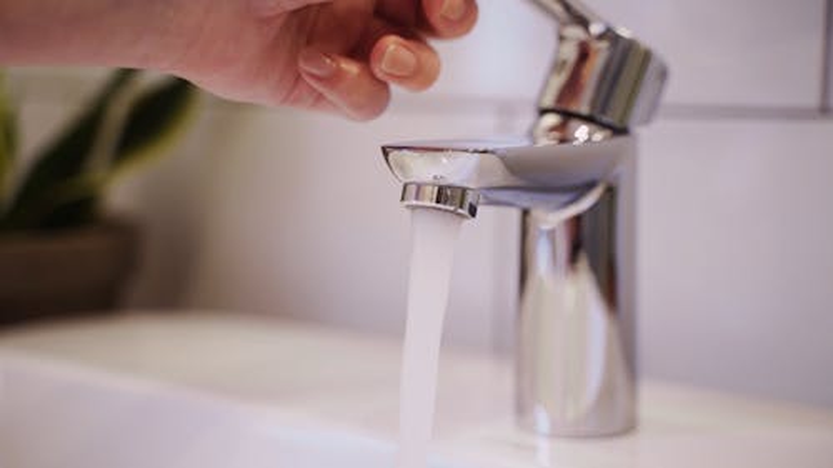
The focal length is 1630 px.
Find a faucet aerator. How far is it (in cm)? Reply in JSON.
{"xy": [442, 199], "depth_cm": 55.6}
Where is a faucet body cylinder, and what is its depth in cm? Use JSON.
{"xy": [580, 313], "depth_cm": 61.6}
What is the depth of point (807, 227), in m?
0.664
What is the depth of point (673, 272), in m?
0.702
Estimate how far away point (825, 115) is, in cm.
65.6
